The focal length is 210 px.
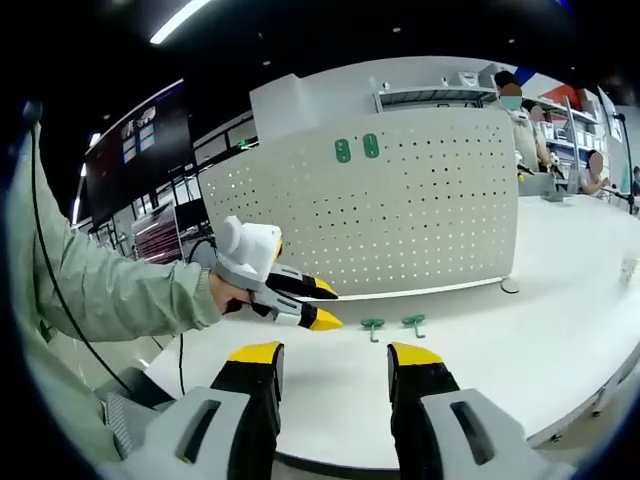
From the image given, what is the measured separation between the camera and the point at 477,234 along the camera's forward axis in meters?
0.351

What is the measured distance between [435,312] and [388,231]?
7.23 inches

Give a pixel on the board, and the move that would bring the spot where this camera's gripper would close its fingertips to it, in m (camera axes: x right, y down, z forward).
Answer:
(400, 210), offset (0.114, -0.120, 0.244)

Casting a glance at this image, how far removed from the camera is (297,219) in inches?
16.72

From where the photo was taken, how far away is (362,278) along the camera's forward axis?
0.445 metres

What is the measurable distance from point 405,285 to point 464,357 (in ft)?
0.684

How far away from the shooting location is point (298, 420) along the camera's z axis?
213 millimetres

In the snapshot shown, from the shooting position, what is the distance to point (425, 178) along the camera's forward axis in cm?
33.8

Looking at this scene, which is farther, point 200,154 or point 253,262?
point 200,154

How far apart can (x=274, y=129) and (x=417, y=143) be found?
9.069ft

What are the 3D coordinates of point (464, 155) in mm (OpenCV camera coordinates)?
(238, -163, 302)

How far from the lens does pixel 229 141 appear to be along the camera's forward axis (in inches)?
133.71

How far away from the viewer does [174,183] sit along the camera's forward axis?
4082mm

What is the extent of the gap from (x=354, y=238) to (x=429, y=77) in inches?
118.84

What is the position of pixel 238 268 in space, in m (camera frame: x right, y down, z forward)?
(-0.103, 0.025, 0.215)

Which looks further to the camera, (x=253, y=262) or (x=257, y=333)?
(x=257, y=333)

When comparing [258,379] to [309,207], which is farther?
[309,207]

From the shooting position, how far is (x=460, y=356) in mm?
249
